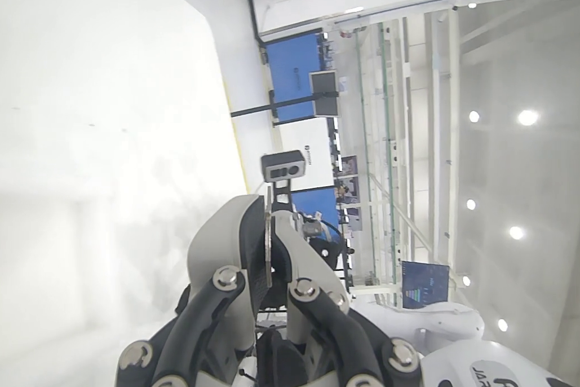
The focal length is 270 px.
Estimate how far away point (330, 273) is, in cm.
10.0
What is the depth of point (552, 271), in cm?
319.5
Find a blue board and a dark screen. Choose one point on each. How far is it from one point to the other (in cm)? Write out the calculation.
Blue board: pixel (294, 75), depth: about 384.2 cm
Dark screen: pixel (424, 283), depth: about 347.3 cm
Difference across the image: about 334.0 cm
Depth difference = 384.2 - 347.3 = 36.9 cm
Straight-line distance = sqrt(difference across the image^2 + depth difference^2) = sqrt(334.0^2 + 36.9^2) = 336.0 cm
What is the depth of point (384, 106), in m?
4.68
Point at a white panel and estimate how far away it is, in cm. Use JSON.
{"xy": [318, 172], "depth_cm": 437.7}
